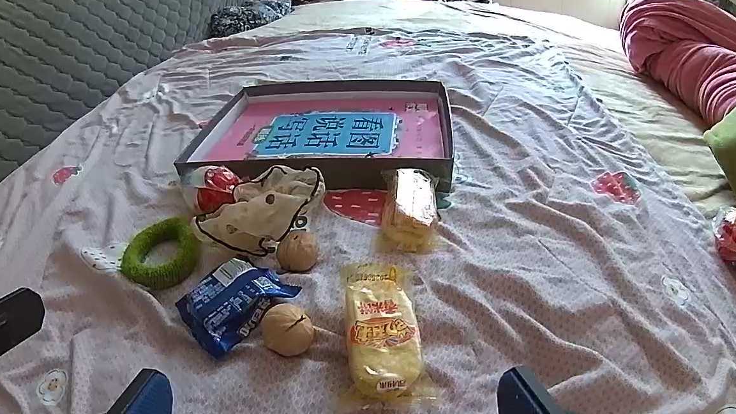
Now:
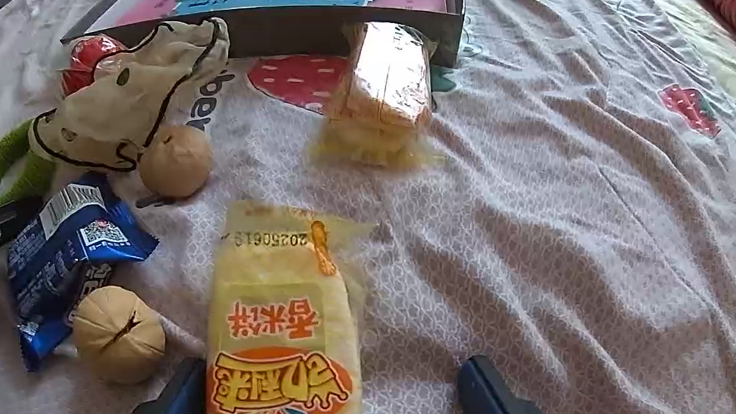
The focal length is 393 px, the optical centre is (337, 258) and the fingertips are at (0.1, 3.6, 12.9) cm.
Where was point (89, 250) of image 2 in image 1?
[264, 289]
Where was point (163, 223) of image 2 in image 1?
[299, 281]
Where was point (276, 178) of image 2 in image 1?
[358, 259]
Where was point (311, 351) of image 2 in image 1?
[396, 318]
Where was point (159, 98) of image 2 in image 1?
[290, 213]
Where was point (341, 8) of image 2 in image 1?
[377, 159]
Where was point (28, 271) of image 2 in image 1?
[214, 302]
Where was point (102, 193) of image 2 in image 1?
[252, 266]
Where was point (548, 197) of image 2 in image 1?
[505, 258]
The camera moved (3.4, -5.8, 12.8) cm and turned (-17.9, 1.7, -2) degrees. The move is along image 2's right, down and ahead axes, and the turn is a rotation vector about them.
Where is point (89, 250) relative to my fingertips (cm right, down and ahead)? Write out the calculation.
In image 1: (264, 289)
Lens distortion: too large to triangulate
Estimated depth ≈ 12.0 cm
Right of the camera ≈ -8.8 cm
Down from the camera ≈ -0.3 cm
Offset = (right, down, depth) - fingertips = (-8.8, -0.3, 12.0) - (0.1, 3.6, 12.9) = (-8.9, -3.9, -0.9) cm
Between the fingers? no
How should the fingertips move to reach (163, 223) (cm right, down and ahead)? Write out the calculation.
In image 1: (299, 281)
Lens distortion: too large to triangulate
Estimated depth ≈ 14.8 cm
Right of the camera ≈ -7.0 cm
Down from the camera ≈ -1.4 cm
Offset = (right, down, depth) - fingertips = (-7.0, -1.4, 14.8) - (0.1, 3.6, 12.9) = (-7.1, -5.0, 1.9) cm
Between the fingers? no
